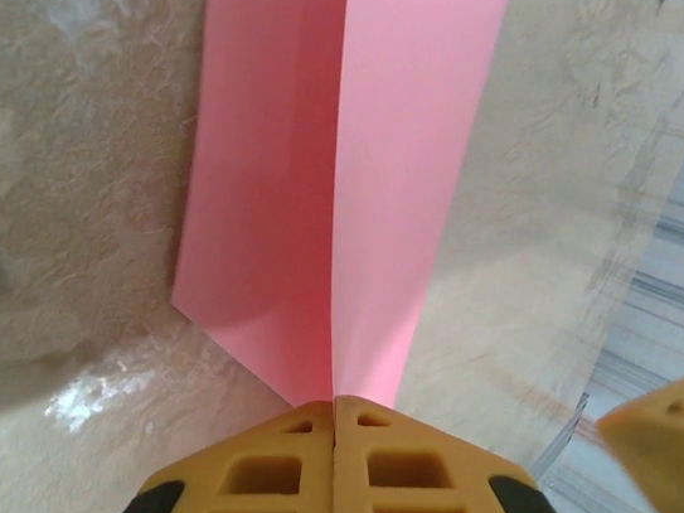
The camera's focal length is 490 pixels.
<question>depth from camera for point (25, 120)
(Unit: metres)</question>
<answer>0.065 metres</answer>
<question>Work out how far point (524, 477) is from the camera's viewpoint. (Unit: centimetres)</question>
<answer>6.5 centimetres</answer>
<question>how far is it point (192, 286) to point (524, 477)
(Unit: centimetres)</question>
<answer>6.7 centimetres</answer>
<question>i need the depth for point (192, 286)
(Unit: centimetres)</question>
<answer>9.8 centimetres</answer>
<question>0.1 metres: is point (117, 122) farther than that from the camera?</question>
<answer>no</answer>
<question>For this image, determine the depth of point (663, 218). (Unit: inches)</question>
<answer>23.1 inches</answer>
